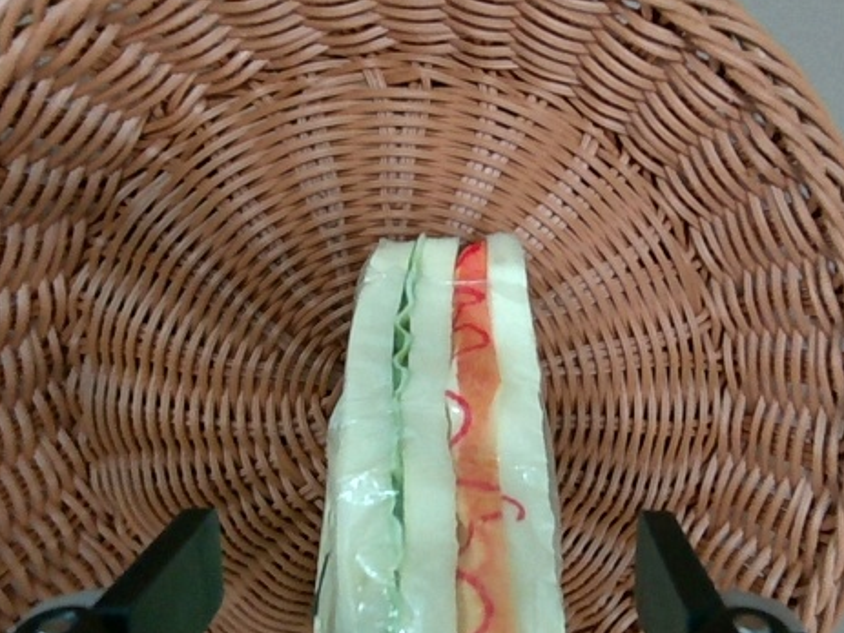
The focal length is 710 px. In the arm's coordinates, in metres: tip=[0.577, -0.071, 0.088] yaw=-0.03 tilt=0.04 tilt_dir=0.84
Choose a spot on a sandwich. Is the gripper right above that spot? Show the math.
Sandwich: pixel (443, 451)
Going straight down, the gripper lands at: (433, 522)
Error right in the picture ≈ 0.003 m
Error up in the picture ≈ 0.015 m
Picture right, in the arm's axes = (cos(yaw), sin(yaw)) = (cos(-0.03), sin(-0.03)) = (1.000, -0.030)
Picture up, in the arm's axes = (-sin(yaw), cos(yaw)) = (0.030, 1.000)
Move = error right × picture right + error up × picture up = 0.003 × (1.000, -0.030) + 0.015 × (0.030, 1.000) = (0.003, 0.015) m
Goal = tip + move = (0.577, -0.071) + (0.003, 0.015) = (0.580, -0.056) m
Length of the move = √(0.003² + 0.015²) = 0.015 m
Lined up (within 0.02 m)? 0.015 < 0.02, so yes
